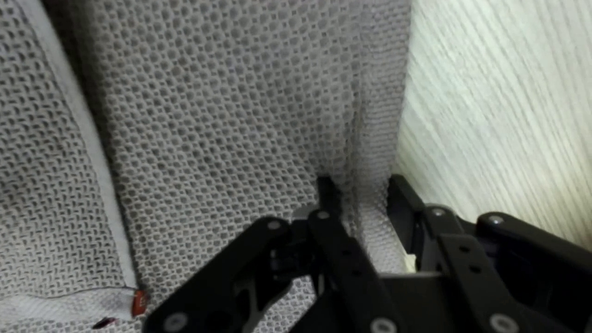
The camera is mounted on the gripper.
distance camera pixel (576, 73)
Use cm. ~14.8 cm
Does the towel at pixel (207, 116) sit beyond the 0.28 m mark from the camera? no
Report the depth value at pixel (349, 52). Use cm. ~14.6 cm
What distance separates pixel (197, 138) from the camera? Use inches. ~6.4 in
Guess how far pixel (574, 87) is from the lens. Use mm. ~150 mm
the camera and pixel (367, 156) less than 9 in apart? yes
